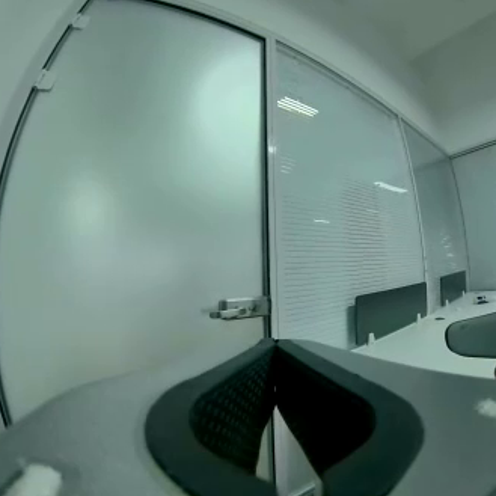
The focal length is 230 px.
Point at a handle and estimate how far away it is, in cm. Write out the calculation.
Position in the image: (238, 308)
Edge pixels: (212, 311), (268, 305)
Size in the image = √((268 − 212)² + (311 − 305)²) = 56 px
Actual size ≈ 18.4 cm
Distance from the camera = focal length × actual size / size in the image = 230 × 18.4 / 56 = 75.6 cm
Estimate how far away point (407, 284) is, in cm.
123.5
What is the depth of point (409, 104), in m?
1.795
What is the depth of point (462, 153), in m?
2.071
